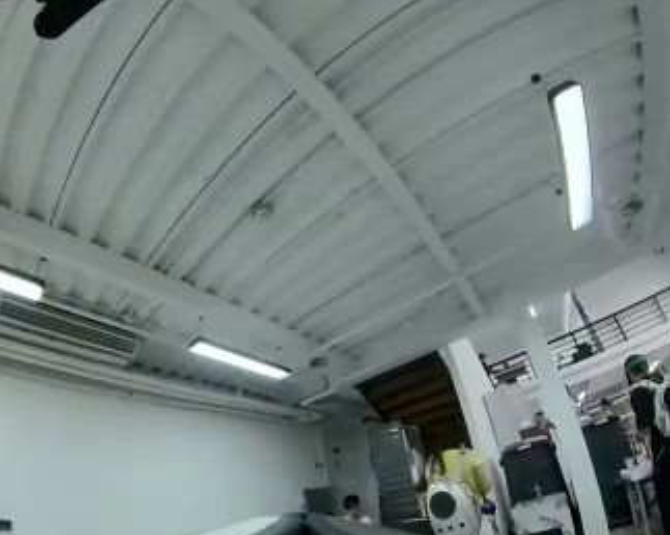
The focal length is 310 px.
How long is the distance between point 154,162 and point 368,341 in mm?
2959

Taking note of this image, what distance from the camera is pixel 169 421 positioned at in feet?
9.921

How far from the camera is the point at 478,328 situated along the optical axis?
3351 millimetres

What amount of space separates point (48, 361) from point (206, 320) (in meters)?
1.546

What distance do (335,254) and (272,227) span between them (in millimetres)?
565

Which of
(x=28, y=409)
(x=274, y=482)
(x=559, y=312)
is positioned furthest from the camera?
(x=559, y=312)

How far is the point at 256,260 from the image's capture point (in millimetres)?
2414

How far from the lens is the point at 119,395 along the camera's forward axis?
2.739 metres

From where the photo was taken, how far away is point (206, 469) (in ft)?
9.802

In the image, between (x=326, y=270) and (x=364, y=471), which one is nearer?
(x=326, y=270)

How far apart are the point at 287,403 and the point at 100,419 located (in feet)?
9.220

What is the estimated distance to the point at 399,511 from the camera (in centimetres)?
288.1

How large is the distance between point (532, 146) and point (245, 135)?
1.828 meters

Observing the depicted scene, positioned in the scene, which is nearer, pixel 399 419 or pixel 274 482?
pixel 274 482

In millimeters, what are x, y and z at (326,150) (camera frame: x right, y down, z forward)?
(-42, -689, 1883)

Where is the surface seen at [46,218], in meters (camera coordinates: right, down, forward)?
(-1.868, -0.456, 1.663)

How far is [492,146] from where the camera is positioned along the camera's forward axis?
2012mm

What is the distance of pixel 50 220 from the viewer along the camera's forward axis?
168.1 cm

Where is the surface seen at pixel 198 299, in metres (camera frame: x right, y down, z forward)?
(-1.117, 0.226, 2.431)

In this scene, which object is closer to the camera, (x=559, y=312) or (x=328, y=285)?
(x=328, y=285)

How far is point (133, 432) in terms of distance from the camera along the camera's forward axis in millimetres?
2619

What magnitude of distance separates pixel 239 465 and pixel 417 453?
2.357 metres

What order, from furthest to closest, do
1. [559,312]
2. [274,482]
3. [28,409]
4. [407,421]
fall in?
[559,312]
[407,421]
[274,482]
[28,409]
